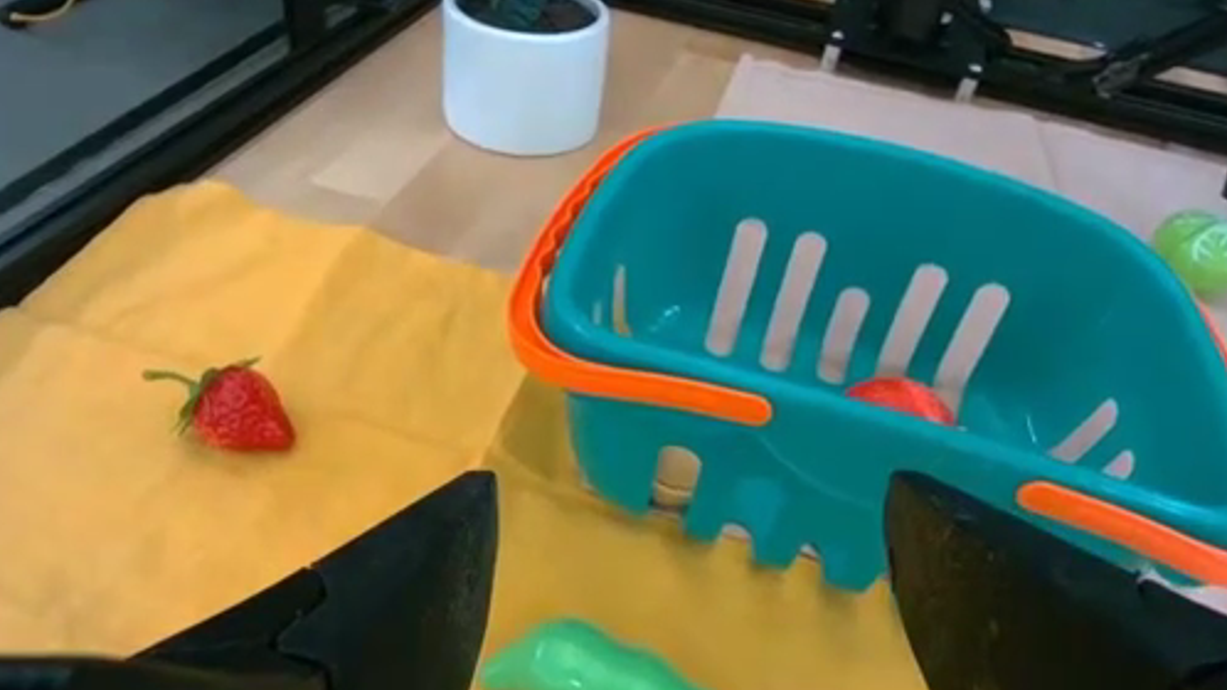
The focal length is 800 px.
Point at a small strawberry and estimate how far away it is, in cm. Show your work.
Location: (235, 415)
Opposite edges: (215, 368), (223, 447)
Size in the image = sqrt((223 - 215)^2 + (447 - 368)^2) = 79 px
True size ≈ 2.8 cm
Depth = focal length * true size / size in the image = 800 * 2.8 / 79 = 28.4 cm
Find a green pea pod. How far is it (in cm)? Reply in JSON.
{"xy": [590, 681], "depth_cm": 22.2}
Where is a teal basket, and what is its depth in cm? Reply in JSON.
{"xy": [772, 262], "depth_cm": 34.8}
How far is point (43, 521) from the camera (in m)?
0.260
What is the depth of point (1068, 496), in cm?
19.3
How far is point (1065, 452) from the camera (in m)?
0.319
